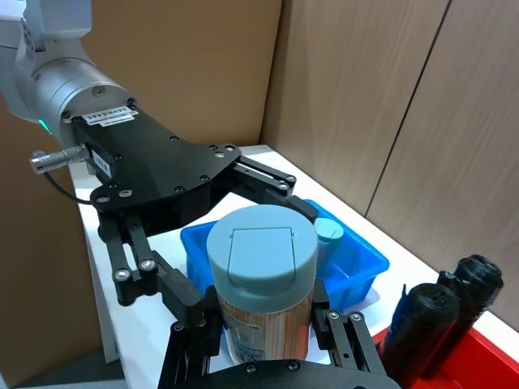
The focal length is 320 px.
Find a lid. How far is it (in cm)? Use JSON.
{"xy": [262, 246], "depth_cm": 12.6}
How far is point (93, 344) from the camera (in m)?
0.957
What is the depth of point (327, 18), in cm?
64.8
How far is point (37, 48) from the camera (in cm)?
20.8
